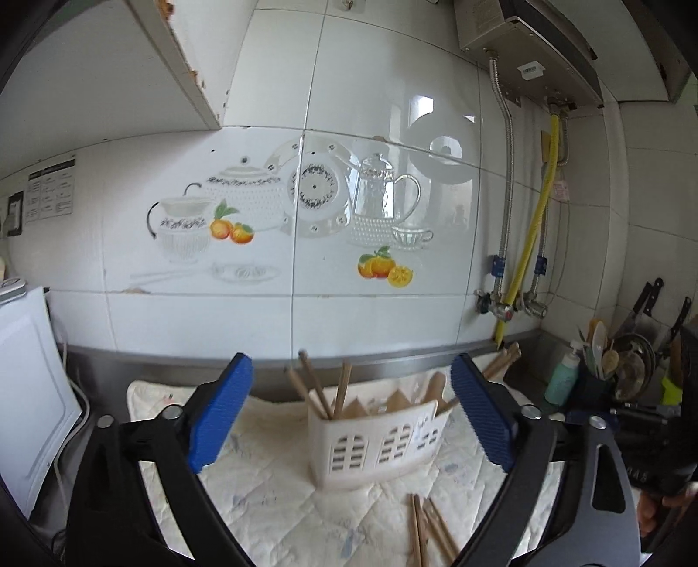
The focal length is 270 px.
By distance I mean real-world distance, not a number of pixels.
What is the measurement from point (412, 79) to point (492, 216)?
1.003 ft

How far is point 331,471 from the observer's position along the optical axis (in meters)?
0.27

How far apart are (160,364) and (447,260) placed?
1.736 ft

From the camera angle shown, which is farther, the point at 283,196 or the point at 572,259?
the point at 572,259

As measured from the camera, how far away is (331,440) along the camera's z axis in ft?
0.85

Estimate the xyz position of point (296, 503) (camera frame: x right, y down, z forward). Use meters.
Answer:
(-0.071, 0.284, 0.253)

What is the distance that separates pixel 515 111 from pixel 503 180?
0.19 m

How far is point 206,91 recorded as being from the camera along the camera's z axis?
196 millimetres

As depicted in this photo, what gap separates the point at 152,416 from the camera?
31.9cm

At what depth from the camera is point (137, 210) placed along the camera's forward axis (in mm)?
295

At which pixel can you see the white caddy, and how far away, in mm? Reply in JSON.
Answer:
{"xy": [374, 440], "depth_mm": 275}

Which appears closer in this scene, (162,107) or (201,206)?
(162,107)

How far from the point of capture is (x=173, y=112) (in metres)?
0.21

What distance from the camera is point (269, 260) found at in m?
0.38

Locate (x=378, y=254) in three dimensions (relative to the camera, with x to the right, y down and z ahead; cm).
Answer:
(4.3, -4.3, 42.5)

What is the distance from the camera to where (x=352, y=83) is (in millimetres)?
342

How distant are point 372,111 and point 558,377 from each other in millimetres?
670
